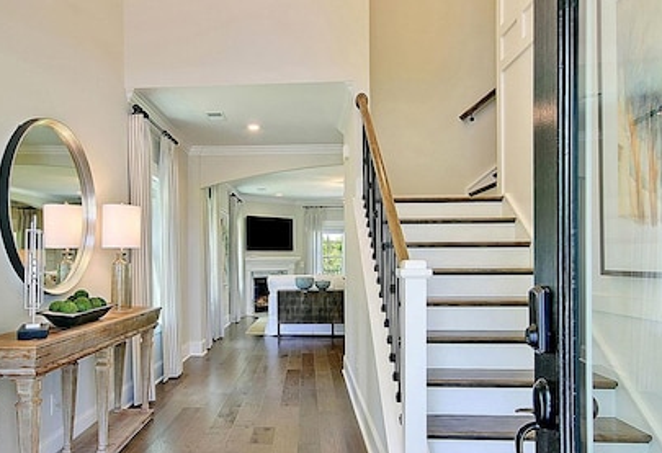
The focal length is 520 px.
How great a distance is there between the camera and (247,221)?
1177 cm

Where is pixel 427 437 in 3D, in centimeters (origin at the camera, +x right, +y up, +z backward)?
(45, -99, -244)

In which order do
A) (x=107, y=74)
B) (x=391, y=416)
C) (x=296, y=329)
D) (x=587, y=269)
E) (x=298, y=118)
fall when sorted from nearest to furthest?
(x=587, y=269) < (x=391, y=416) < (x=107, y=74) < (x=298, y=118) < (x=296, y=329)

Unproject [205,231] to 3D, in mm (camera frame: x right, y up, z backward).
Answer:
(-1683, -71, -6832)

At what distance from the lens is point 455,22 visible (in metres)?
5.59

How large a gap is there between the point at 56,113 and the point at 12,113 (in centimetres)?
49

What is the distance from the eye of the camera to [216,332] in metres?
7.92

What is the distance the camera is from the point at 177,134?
5776 mm

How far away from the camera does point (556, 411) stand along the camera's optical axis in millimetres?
882

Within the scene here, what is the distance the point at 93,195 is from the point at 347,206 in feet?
6.98

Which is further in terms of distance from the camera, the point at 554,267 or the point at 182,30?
the point at 182,30

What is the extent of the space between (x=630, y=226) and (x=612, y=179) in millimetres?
90

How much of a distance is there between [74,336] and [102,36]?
2.39m

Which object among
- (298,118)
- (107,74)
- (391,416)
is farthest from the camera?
(298,118)

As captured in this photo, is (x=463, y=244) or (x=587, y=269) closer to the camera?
(x=587, y=269)

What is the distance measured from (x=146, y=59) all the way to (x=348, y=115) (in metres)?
1.75

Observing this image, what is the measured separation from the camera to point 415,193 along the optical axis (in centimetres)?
551

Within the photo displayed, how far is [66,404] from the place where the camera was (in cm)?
293

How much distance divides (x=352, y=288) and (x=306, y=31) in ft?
6.87

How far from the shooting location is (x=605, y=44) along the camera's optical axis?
0.94m

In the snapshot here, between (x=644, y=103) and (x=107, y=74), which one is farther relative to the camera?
(x=107, y=74)

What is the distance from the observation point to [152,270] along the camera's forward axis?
4647 millimetres

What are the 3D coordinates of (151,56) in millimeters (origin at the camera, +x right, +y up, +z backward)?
(-1466, 1372, -4222)
